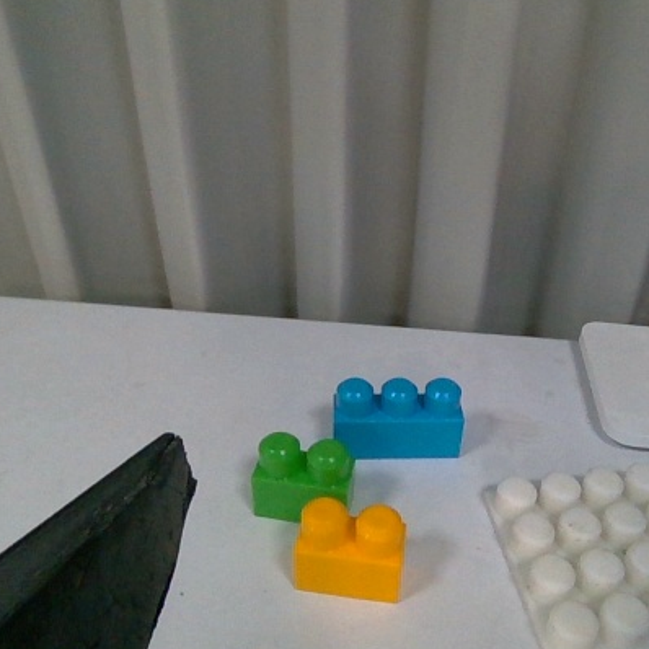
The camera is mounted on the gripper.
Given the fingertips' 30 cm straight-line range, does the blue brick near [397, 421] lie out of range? Yes.
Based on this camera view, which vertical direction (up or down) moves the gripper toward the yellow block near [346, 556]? down
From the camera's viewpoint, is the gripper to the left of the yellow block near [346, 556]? No.
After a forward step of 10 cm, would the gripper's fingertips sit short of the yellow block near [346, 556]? Yes.
